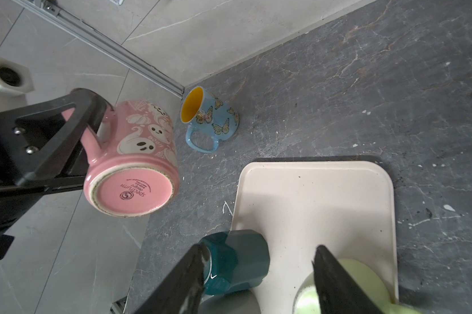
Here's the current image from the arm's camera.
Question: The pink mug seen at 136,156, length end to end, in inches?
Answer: ~5.1 in.

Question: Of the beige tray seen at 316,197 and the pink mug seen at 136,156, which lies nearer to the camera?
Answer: The pink mug.

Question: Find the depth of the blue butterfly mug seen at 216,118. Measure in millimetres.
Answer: ~430 mm.

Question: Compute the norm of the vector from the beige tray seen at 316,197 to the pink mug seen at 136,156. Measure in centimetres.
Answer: ~25.2 cm.

